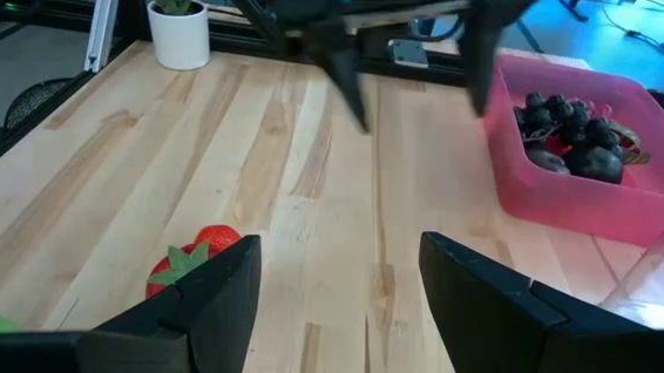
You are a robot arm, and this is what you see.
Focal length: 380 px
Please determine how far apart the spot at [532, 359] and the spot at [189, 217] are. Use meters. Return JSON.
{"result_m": 0.314}

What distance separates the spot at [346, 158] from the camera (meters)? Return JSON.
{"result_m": 0.424}

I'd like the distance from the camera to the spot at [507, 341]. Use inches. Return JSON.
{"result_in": 2.7}

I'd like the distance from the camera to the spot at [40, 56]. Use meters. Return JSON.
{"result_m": 2.175}

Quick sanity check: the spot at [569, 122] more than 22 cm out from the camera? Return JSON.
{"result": true}

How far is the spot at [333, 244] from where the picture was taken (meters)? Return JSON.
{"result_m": 0.335}

